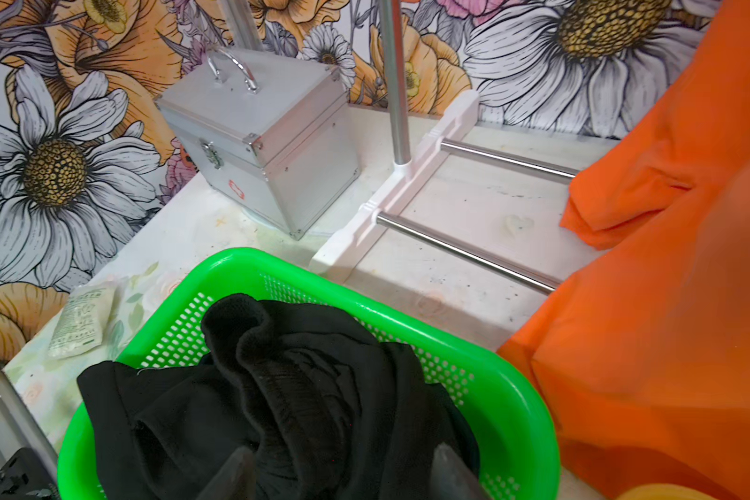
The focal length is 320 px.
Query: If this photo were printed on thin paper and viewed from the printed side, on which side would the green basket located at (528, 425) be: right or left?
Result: right
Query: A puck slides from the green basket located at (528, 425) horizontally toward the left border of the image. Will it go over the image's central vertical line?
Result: yes
